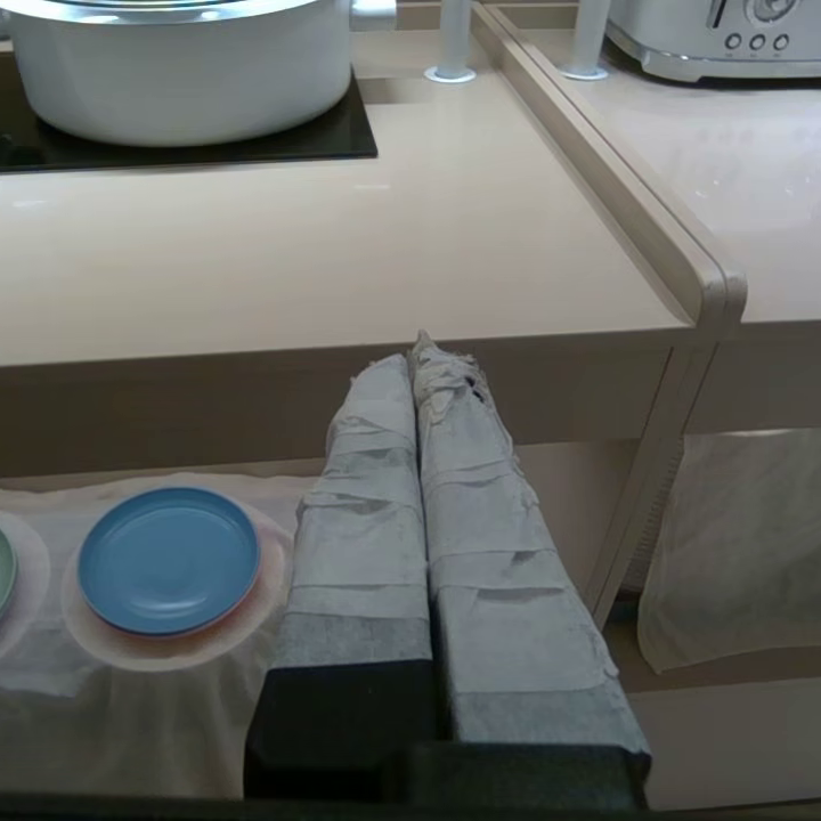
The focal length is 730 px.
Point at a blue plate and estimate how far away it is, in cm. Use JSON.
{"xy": [169, 551], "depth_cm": 81.4}
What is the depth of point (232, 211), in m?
0.553
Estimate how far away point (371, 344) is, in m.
0.426
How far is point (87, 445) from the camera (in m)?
0.462
